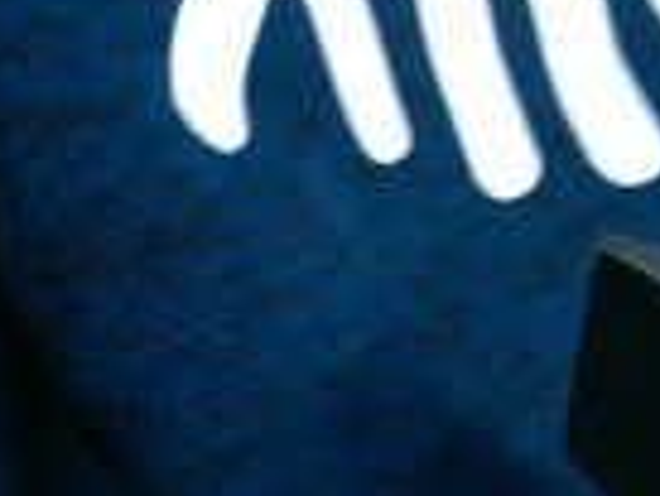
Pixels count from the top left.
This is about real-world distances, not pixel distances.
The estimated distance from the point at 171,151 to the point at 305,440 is 1.2 inches.
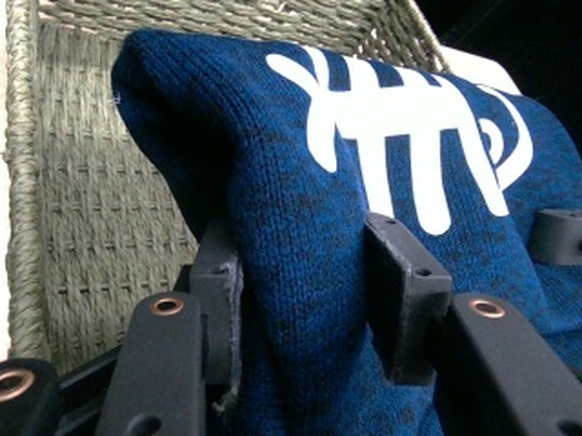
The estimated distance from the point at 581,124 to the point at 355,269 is 58.4 inches.
